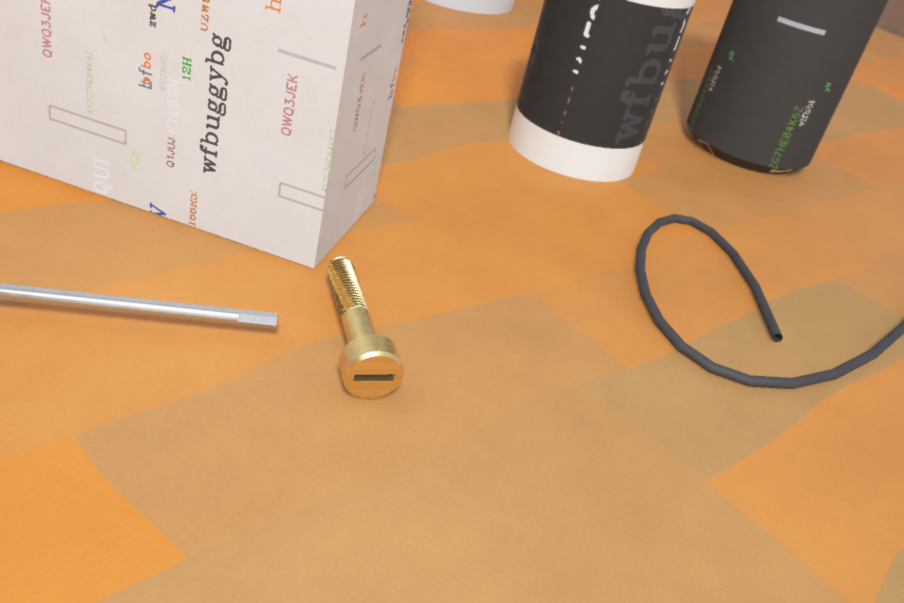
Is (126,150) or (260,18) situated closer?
(260,18)

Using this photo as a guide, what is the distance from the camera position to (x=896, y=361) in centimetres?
29.2

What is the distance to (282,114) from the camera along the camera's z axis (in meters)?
0.24

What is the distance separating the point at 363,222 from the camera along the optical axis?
11.49 inches

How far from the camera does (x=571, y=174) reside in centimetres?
36.0

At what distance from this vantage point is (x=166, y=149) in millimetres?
255

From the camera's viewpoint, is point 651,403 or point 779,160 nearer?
point 651,403

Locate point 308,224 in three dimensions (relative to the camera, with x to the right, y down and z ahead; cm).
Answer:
(-4.2, -2.2, 25.4)

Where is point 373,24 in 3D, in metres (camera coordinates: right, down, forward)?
(-0.021, -0.075, 0.239)

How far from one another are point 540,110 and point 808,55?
0.12m

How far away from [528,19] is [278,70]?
13.90 inches

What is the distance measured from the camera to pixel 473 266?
0.28 meters

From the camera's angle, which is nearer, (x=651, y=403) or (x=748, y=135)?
(x=651, y=403)

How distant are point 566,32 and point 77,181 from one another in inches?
7.28

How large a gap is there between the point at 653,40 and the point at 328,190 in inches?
6.07

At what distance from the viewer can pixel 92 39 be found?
24.4 cm

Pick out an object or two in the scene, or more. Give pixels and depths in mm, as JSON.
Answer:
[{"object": "bolt", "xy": [365, 350], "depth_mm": 211}]

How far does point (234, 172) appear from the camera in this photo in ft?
0.83
